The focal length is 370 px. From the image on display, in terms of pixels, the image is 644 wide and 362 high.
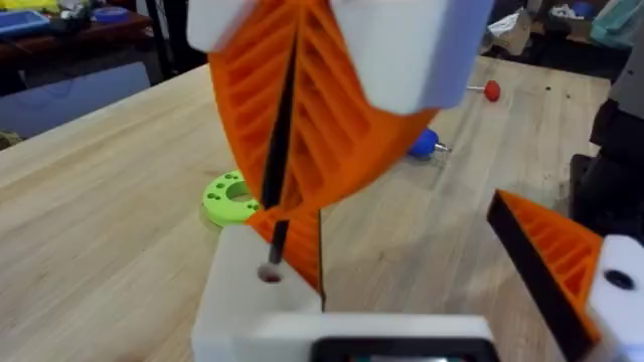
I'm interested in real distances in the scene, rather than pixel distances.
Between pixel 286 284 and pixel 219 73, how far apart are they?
8.5 cm

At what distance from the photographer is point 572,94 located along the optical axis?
0.716 m

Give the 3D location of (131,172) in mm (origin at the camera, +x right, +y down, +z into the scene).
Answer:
(-245, -16, 478)

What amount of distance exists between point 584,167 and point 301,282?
20.24 inches

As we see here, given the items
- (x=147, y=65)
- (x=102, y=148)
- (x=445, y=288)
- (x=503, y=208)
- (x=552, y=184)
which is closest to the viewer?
(x=503, y=208)

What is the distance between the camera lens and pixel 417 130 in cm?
11.1

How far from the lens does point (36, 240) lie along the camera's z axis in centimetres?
38.1

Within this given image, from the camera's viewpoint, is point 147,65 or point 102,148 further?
point 147,65

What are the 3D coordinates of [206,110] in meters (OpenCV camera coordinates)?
(-0.191, -0.127, 0.622)

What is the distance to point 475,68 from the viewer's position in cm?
81.2

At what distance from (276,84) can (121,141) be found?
19.21 inches

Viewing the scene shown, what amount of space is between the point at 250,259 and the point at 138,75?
165.1 centimetres

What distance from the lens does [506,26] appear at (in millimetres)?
1305

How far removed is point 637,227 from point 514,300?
17.3 centimetres

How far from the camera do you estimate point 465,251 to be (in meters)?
0.385

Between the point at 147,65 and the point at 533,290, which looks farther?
the point at 147,65

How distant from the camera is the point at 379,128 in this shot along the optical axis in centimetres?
10.9

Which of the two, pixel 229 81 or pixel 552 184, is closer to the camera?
pixel 229 81

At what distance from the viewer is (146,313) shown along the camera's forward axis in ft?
1.046

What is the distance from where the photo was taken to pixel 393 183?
1.560 feet

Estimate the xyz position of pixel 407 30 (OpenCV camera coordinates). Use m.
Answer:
(0.022, -0.039, 0.092)

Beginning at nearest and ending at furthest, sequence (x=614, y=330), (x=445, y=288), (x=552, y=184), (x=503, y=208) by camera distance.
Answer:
(x=614, y=330), (x=503, y=208), (x=445, y=288), (x=552, y=184)
